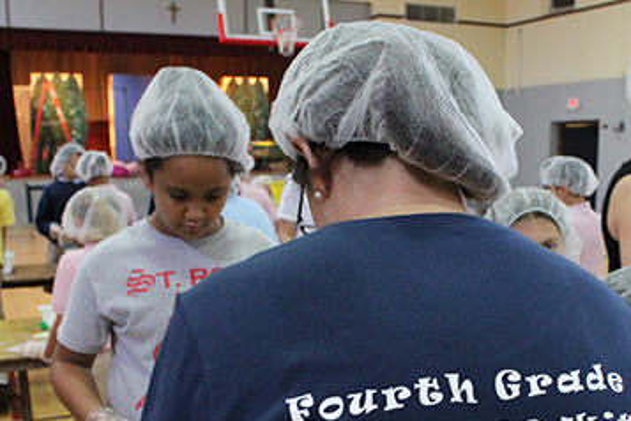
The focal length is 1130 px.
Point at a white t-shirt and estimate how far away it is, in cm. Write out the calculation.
Pixel: (142, 298)
Opposite edges: (91, 354), (225, 221)
Span in the image = √((225 − 91)² + (354 − 221)²) = 189 px
Real span ≈ 39.7 cm
Distance = focal length × real span / span in the image = 1130 × 39.7 / 189 = 237.4 cm
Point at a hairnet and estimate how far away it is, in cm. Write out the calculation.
Pixel: (400, 103)
Opposite edges: (288, 68), (515, 140)
Span in the image = √((515 − 288)² + (140 − 68)²) = 238 px
Real span ≈ 33.0 cm
Distance = focal length × real span / span in the image = 1130 × 33.0 / 238 = 156.7 cm
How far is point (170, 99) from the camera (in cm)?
238.2
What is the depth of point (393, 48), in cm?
156.5
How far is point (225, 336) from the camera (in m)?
1.47
